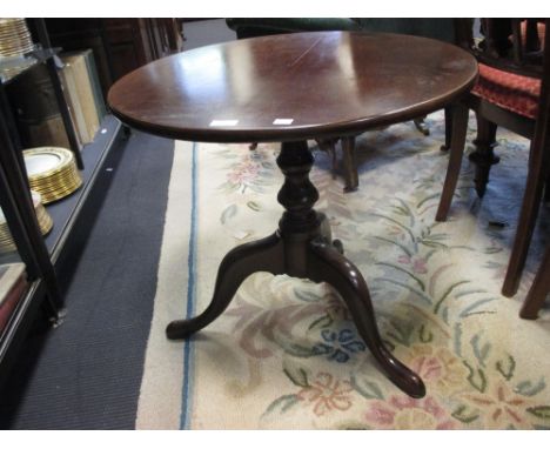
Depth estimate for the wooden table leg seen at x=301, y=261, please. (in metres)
I'd say 1.46 metres.

